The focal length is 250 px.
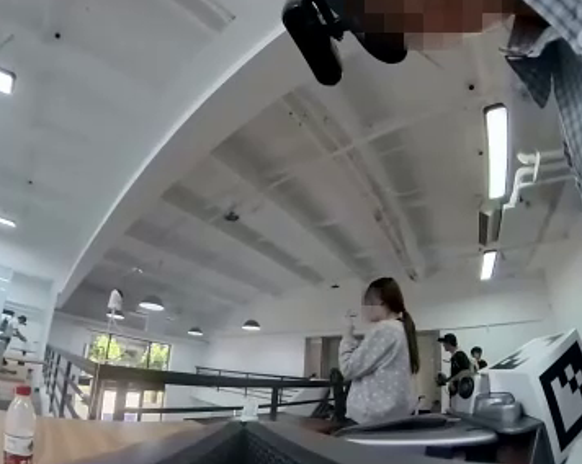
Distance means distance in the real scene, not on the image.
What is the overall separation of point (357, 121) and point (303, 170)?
976 millimetres

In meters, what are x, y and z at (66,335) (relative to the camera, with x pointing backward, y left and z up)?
(-4.021, 5.301, -2.150)

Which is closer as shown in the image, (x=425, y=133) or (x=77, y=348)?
(x=425, y=133)

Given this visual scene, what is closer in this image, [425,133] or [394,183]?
[425,133]

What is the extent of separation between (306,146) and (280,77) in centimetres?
206.1

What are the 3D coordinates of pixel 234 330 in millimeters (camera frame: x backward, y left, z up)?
(-6260, 1518, -2681)

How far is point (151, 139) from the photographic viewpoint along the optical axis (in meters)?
2.83

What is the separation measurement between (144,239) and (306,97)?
12.711 ft

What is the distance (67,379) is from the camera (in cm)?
132.8

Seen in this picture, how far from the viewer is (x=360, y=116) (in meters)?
2.53

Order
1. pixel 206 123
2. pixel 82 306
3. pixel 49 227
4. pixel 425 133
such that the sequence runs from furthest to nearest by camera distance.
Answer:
pixel 82 306 → pixel 49 227 → pixel 425 133 → pixel 206 123

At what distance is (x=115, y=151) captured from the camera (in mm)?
2885

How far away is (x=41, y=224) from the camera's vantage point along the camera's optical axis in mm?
3802

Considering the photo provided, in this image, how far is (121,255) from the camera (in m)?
4.89

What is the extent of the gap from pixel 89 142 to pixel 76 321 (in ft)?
14.90

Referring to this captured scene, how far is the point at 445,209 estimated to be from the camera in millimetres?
3689

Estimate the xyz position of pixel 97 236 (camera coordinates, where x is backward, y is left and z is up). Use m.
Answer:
(-1.969, 1.823, 0.063)

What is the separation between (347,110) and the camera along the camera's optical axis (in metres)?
2.47

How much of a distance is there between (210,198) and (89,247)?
199.5 cm

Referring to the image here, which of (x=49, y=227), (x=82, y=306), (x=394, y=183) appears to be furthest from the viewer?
(x=82, y=306)

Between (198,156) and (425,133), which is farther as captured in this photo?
(425,133)

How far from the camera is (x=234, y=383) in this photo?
1.50 m

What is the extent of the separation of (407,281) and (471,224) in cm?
222.5
